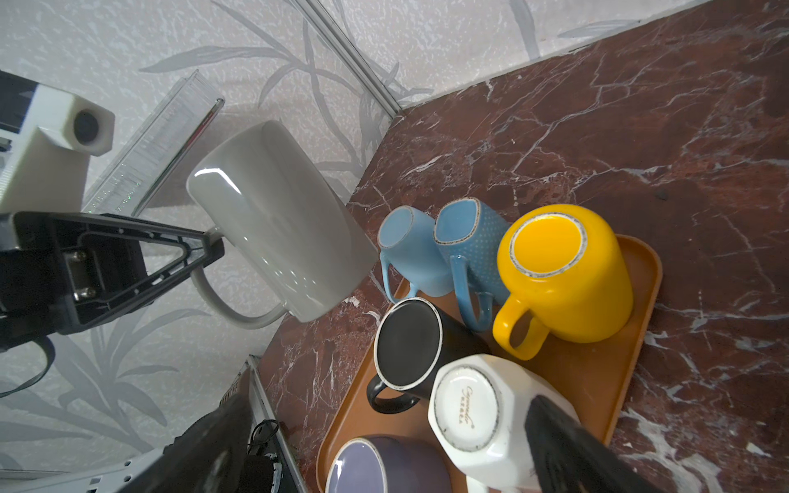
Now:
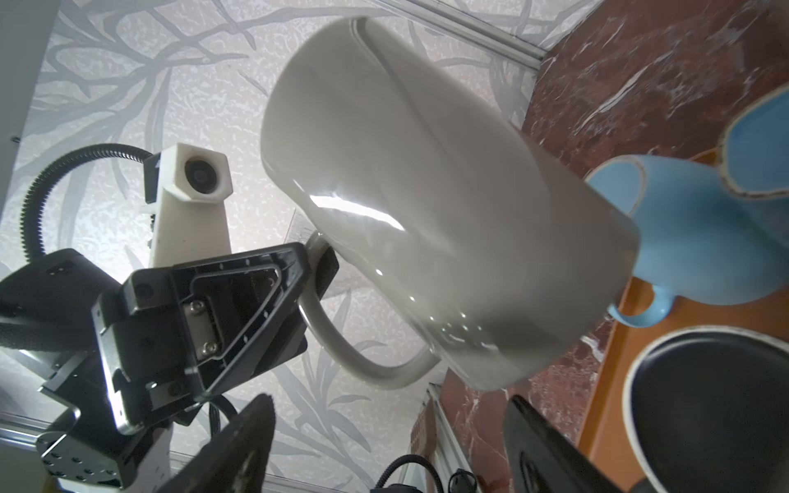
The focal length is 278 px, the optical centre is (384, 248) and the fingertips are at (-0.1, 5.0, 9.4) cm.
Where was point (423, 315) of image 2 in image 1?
[273, 272]
